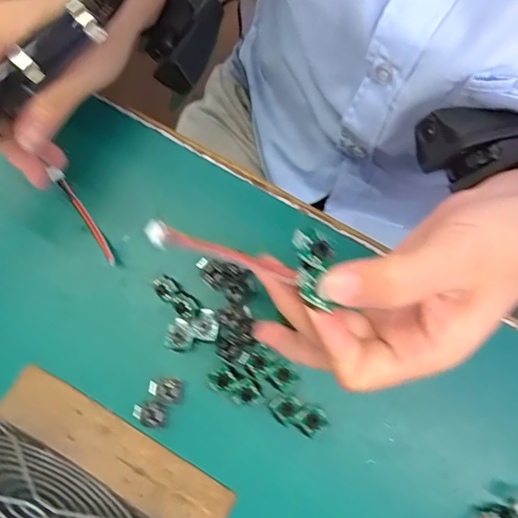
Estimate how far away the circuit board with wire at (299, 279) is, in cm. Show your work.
Endpoints: (144, 231), (337, 306)
True size ≈ 8.6 cm
Size in the image = √((337 - 144)² + (306 - 231)²) = 207 px
Focal length ≈ 480 px
Distance from the camera = focal length · true size / size in the image = 480 · 8.6 / 207 = 19.9 cm
